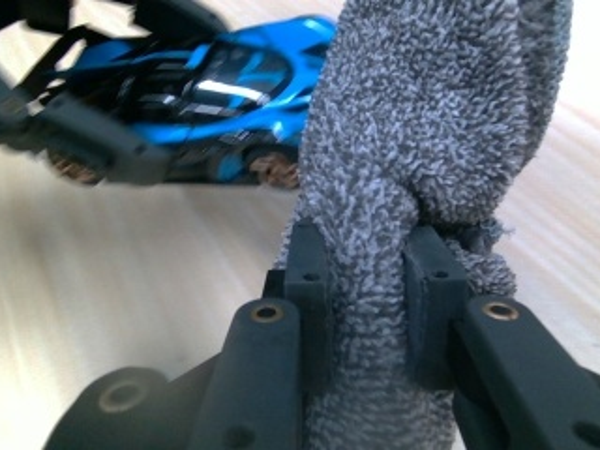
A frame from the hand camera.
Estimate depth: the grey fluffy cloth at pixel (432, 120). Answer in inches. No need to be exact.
about 3 in
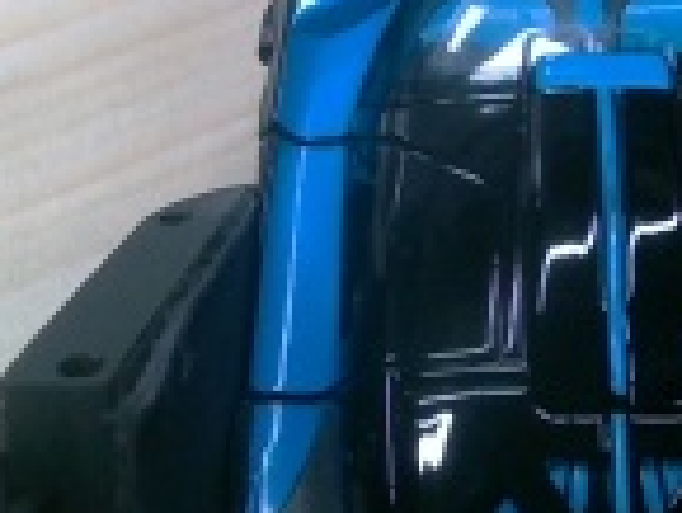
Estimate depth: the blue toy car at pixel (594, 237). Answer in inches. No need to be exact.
about 3 in
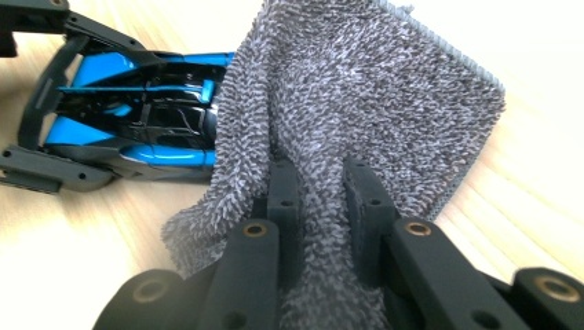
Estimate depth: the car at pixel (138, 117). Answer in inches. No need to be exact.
about 5 in
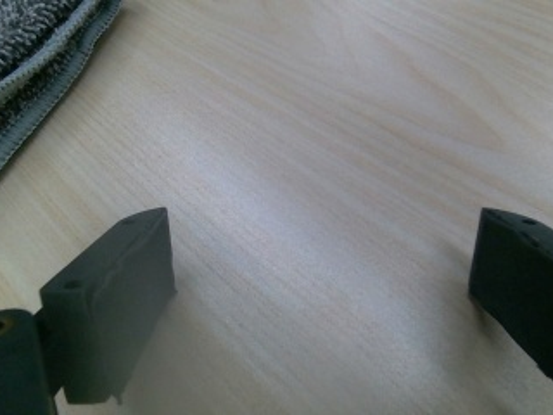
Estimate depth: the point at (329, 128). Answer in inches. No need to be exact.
about 5 in
